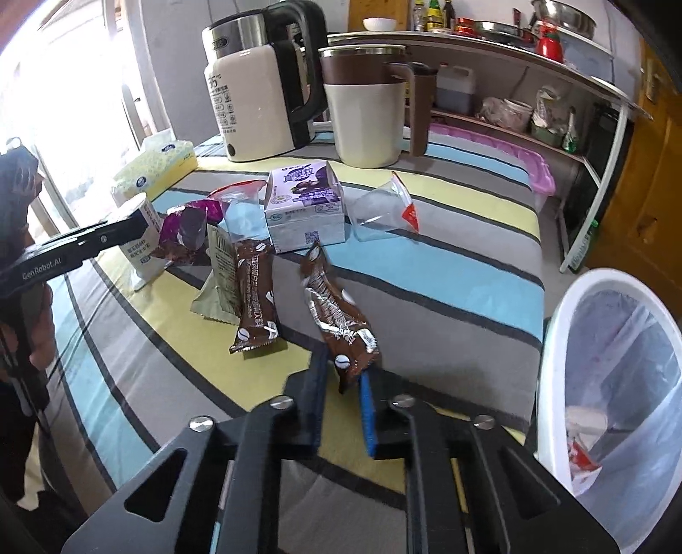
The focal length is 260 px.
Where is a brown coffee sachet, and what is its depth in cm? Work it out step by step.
Location: (335, 315)
Endpoints: (314, 322), (357, 307)
Size in pixels = √((357 - 314)² + (322 - 307)²) = 46 px
Physical size ≈ 2.3 cm
Depth = focal length × physical size / size in pixels = 260 × 2.3 / 46 = 13.0 cm
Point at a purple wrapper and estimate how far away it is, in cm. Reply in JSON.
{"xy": [188, 226], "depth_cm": 16.1}
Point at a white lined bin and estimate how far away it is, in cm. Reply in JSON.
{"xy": [554, 341], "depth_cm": 11.1}
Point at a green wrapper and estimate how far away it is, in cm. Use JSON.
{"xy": [218, 281], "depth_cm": 14.5}
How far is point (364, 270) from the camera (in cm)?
16.5
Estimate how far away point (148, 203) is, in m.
0.17
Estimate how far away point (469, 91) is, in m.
0.72
